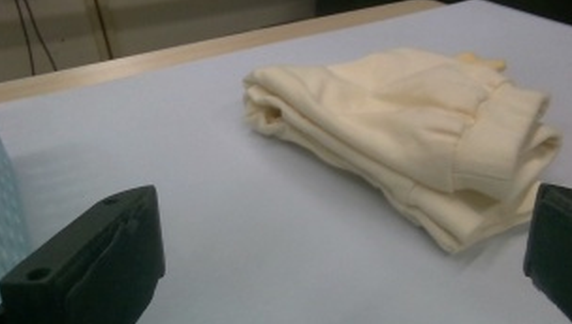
In three-dimensional space, how far apart are the spot at pixel x=546, y=208 and the spot at pixel x=224, y=102? (Unit: millimetres)
Answer:
approx. 297mm
What depth does the camera see the spot at pixel x=320, y=6 at? (Unit: millimetres)
Answer:
approx. 1593mm
So how far away from us is the spot at pixel x=224, y=102 in this picture? (Unit: millimetres)
Answer:
approx. 354mm
Work out whether the spot at pixel x=93, y=317 or the spot at pixel x=311, y=4 is the more distant one.
Answer:
the spot at pixel x=311, y=4
the depth at the spot at pixel x=93, y=228? (Unit: millimetres)
Answer:
approx. 74mm
From the viewpoint of this shot, is the spot at pixel x=546, y=208 under 40mm away?
Answer:
nope
How far is the spot at pixel x=55, y=119 from me, looking through this camera? (Unit: millimetres)
Answer:
approx. 328mm
How far would I have to move to get from the spot at pixel x=311, y=4 to the spot at pixel x=93, y=228 in a straight line? (Unit: millimetres)
Answer:
approx. 1907mm
